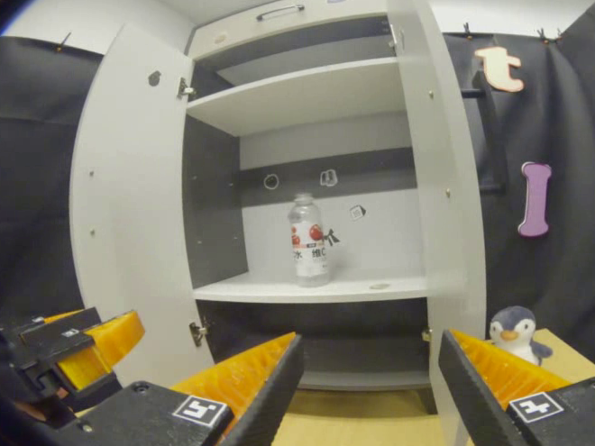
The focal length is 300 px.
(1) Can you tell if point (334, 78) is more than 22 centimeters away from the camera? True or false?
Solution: True
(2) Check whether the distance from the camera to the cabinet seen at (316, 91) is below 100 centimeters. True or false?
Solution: True
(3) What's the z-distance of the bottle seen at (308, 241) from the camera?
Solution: ~57.8 centimeters
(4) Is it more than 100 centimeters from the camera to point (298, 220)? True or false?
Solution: False
